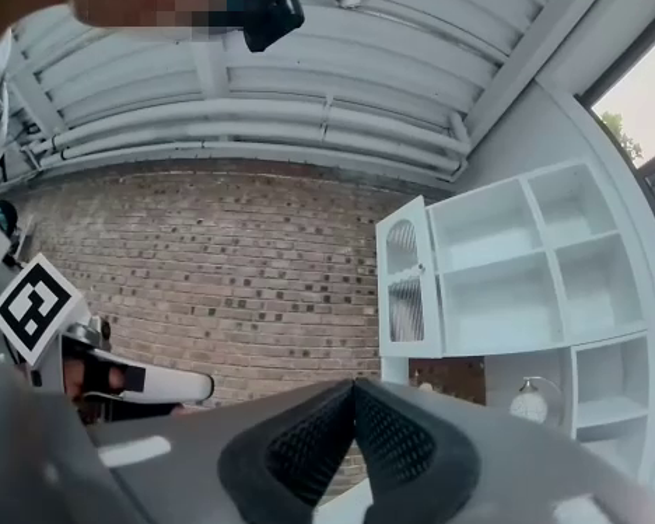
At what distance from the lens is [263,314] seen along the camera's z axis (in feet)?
3.590

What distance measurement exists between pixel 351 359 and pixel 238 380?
0.597 meters

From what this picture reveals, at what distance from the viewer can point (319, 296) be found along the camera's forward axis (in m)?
1.156

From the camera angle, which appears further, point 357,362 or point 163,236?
point 163,236

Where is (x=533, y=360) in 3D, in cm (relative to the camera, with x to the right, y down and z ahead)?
(106.1, 51.4, 72.6)

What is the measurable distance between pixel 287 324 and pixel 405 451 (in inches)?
42.73

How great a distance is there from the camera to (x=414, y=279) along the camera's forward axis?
2.670ft

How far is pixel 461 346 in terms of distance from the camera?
0.806m

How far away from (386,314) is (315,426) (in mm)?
846

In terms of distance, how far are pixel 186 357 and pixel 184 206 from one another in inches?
36.95

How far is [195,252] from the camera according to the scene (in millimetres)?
1179

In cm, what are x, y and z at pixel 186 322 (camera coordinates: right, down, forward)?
(-77.0, 31.9, 103.5)

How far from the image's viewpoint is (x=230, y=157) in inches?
57.74

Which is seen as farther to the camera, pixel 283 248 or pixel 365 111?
pixel 365 111

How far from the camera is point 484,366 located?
1.069 meters

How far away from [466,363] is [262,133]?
6.386 ft

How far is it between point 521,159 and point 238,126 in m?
1.759

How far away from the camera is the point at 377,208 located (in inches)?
55.71

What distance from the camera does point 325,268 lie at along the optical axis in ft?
3.995

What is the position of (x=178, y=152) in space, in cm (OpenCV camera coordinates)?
(-119.9, -86.8, 143.4)

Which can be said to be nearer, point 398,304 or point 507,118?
point 398,304
